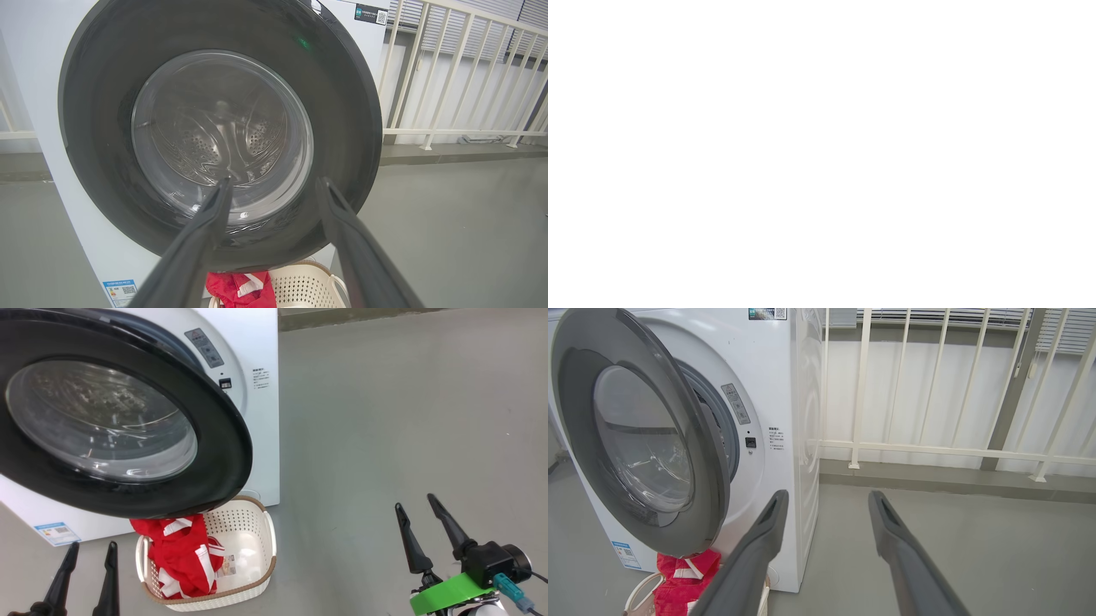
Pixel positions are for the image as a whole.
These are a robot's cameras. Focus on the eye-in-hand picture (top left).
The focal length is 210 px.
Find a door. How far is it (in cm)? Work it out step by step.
Pixel: (342, 98)
Endpoints: (61, 135), (381, 135)
Size in pixels = 381 - 61 = 320 px
Real size ≈ 49.2 cm
Depth = focal length · real size / size in pixels = 210 · 49.2 / 320 = 32.3 cm
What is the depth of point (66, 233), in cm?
75.7
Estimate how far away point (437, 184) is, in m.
1.362
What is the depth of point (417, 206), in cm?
111.5
